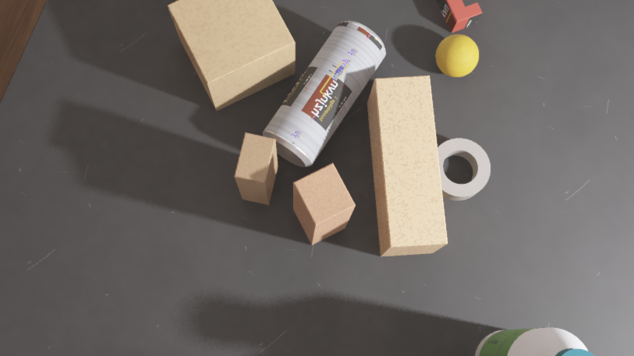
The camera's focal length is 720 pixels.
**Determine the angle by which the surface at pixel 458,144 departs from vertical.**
90 degrees

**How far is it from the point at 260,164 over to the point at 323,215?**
6.8 centimeters

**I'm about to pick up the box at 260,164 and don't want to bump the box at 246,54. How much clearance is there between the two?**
5.9 centimeters

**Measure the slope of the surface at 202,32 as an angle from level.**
0 degrees

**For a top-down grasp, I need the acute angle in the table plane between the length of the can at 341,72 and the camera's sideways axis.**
57 degrees

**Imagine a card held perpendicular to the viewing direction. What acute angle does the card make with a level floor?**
13 degrees

